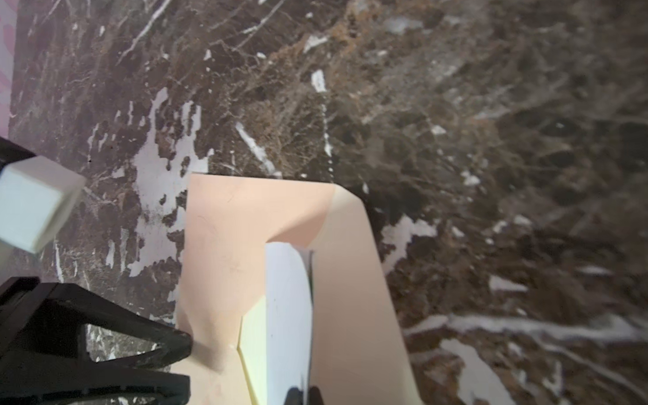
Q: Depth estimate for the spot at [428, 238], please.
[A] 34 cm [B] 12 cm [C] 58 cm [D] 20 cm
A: B
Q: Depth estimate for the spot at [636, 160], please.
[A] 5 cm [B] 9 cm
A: B
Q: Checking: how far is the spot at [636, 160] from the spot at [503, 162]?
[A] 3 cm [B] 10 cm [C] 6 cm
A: A
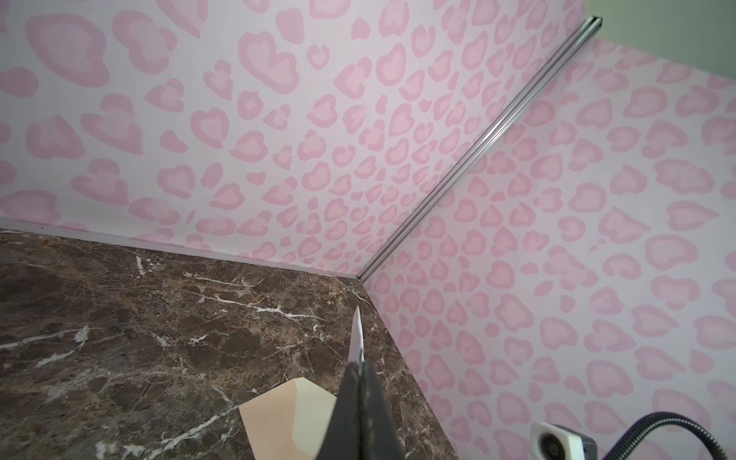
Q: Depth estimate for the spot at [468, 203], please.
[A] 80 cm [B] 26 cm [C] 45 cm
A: A
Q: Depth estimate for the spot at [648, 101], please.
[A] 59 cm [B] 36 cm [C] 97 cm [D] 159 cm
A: A
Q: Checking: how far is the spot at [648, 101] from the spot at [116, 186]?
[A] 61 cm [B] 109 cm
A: B
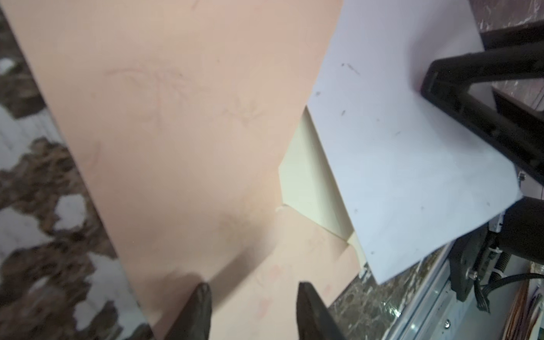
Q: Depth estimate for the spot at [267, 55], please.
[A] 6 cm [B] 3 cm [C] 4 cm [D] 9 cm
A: D
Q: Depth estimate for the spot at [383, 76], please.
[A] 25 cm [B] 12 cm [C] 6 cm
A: B
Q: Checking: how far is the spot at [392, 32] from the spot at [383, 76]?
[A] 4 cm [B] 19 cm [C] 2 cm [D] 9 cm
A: C
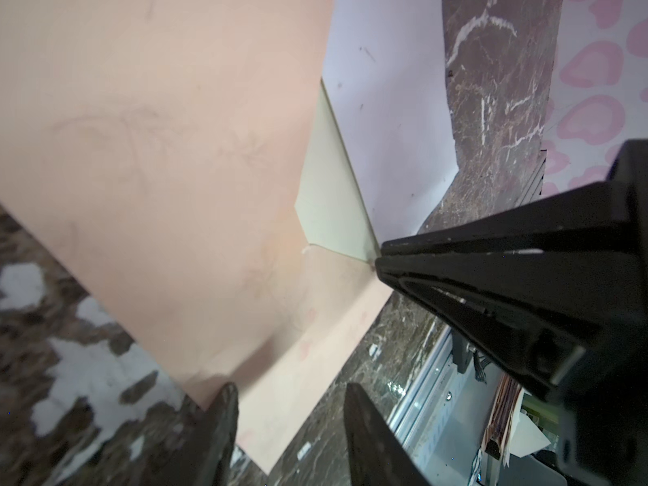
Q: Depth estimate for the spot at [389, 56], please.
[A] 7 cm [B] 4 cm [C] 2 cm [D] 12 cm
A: D
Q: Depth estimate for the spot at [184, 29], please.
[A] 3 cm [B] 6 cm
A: B
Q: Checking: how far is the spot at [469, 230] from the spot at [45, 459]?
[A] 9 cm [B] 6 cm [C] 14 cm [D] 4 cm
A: C
